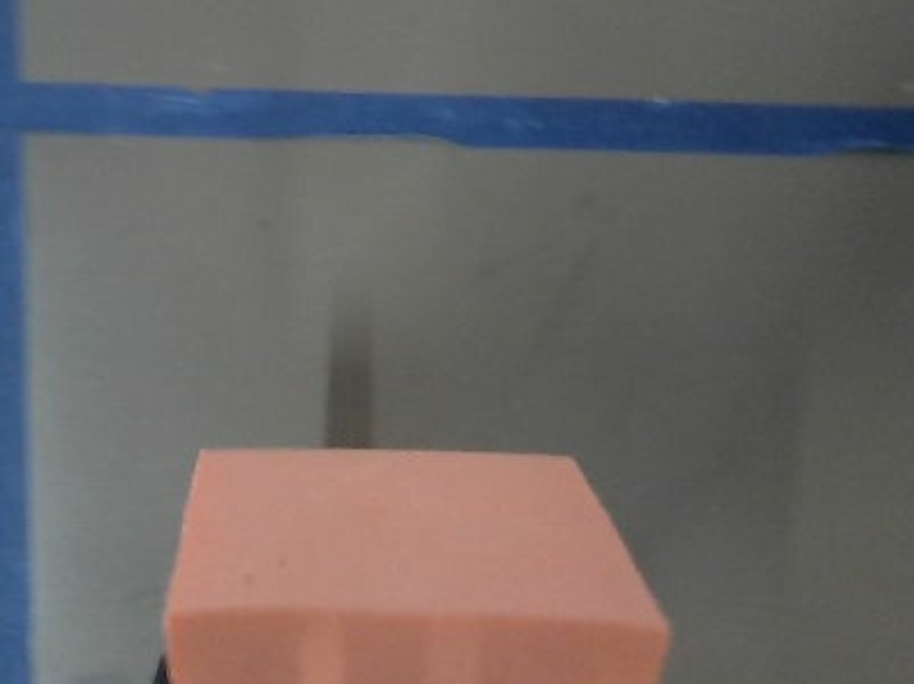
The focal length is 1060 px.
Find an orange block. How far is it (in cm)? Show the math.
Position in the image: (418, 639)
Endpoints: (169, 660), (662, 660)
Size in the image = 662 - 169 = 493 px
Physical size ≈ 5.8 cm
Distance from the camera = focal length · physical size / size in the image = 1060 · 5.8 / 493 = 12.5 cm
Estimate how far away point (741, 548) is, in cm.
21.8
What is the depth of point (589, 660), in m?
0.123
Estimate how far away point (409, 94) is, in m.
0.206
